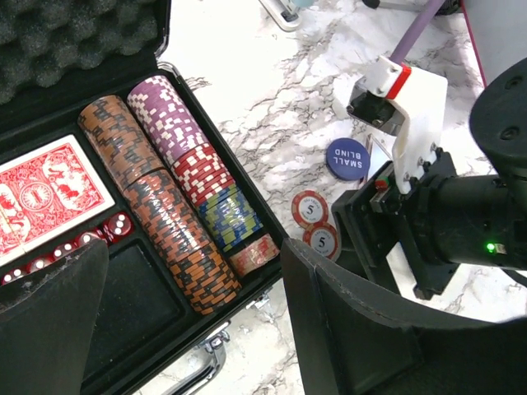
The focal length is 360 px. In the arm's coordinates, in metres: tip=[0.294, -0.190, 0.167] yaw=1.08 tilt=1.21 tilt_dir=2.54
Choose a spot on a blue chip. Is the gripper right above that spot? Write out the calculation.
Blue chip: pixel (347, 152)
Spot straight below the gripper: (151, 281)
Gap right in the picture ≈ 0.196 m
Gap up in the picture ≈ 0.136 m
Picture right, in the arm's axes = (cos(yaw), sin(yaw)) = (cos(1.08), sin(1.08)) = (0.471, 0.882)
Picture up, in the arm's axes = (-sin(yaw), cos(yaw)) = (-0.882, 0.471)
Move = gap right · picture right + gap up · picture up = 0.196 · (0.471, 0.882) + 0.136 · (-0.882, 0.471) = (-0.028, 0.237) m
Target = tip + move = (0.294, -0.190) + (-0.028, 0.237) = (0.266, 0.047) m
Distance to move = √((-0.028)² + 0.237²) = 0.239 m
Lined up (within 0.02 m)? 0.239 ≥ 0.02, so no
